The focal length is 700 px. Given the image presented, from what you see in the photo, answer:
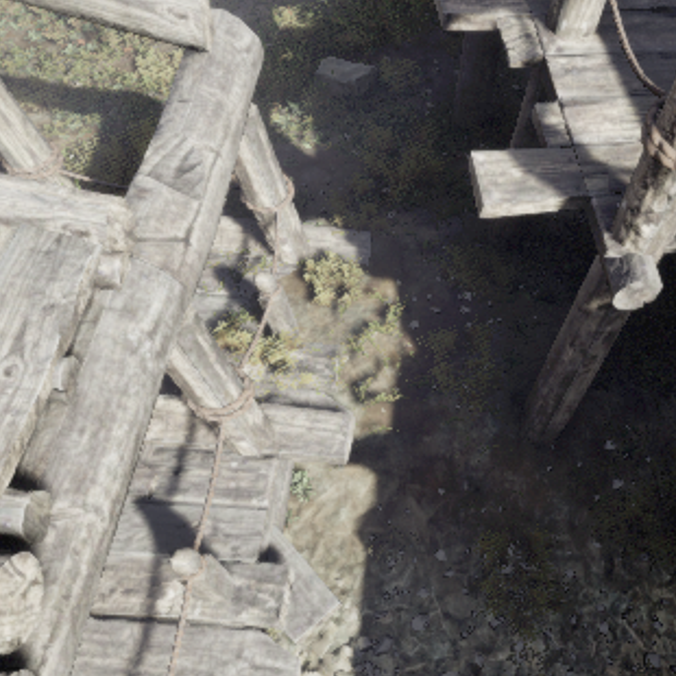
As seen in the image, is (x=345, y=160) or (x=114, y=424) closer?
(x=114, y=424)

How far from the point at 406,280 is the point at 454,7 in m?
2.66

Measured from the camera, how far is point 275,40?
10.8 m

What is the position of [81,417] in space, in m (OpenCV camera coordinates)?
(-1.31, 0.45, 4.01)

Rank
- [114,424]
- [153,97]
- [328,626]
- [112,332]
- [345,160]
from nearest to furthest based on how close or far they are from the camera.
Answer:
[114,424] → [112,332] → [328,626] → [345,160] → [153,97]

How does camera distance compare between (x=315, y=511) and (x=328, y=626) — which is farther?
(x=315, y=511)

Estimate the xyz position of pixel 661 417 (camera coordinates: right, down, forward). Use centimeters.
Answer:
(326, 79, 652)

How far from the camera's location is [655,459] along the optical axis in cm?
655

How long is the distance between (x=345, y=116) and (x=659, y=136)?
6606mm

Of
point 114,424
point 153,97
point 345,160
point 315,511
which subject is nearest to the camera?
point 114,424

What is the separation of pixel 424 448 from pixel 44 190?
152 inches

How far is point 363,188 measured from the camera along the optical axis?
8537 millimetres

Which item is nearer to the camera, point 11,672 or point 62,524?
point 11,672

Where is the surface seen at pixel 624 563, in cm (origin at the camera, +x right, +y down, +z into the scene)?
(289, 228, 642)

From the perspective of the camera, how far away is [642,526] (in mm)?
6436

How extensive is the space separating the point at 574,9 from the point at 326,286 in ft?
11.5

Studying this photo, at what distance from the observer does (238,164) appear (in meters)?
6.97

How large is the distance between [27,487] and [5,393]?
0.47m

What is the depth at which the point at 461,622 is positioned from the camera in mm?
6295

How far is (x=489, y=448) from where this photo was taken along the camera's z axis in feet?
21.9

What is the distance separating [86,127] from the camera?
1013 centimetres

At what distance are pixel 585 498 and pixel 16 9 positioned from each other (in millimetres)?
10407

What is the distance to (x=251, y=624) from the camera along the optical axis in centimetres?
546
